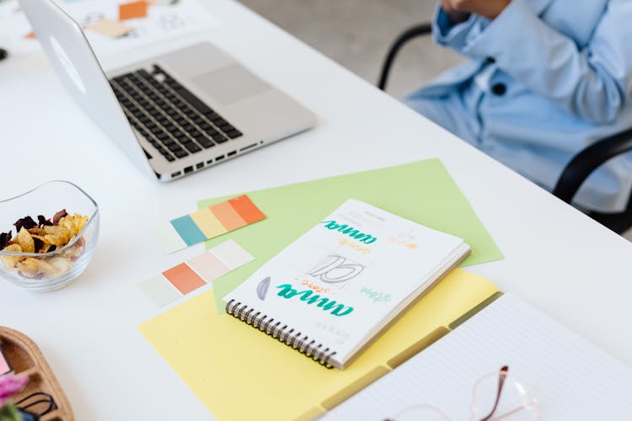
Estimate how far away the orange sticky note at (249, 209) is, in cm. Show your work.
Edges: (235, 197), (258, 221)
Real size ≈ 4.4 cm
Size in pixels = √((258 - 235)² + (221 - 197)²) = 33 px
Focal length ≈ 660 px
Distance = focal length × real size / size in pixels = 660 × 4.4 / 33 = 88.0 cm
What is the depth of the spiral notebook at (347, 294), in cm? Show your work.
Edges: (226, 311), (469, 247)
Real size ≈ 27.9 cm
Size in pixels = √((469 - 226)² + (311 - 247)²) = 251 px
Distance = focal length × real size / size in pixels = 660 × 27.9 / 251 = 73.4 cm
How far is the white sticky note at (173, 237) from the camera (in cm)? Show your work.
Edges: (160, 226), (178, 251)
Real size ≈ 3.8 cm
Size in pixels = √((178 - 160)² + (251 - 226)²) = 31 px
Distance = focal length × real size / size in pixels = 660 × 3.8 / 31 = 80.9 cm
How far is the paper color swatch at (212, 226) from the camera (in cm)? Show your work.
Edges: (162, 240), (257, 205)
Real size ≈ 13.1 cm
Size in pixels = √((257 - 162)² + (240 - 205)²) = 101 px
Distance = focal length × real size / size in pixels = 660 × 13.1 / 101 = 85.6 cm
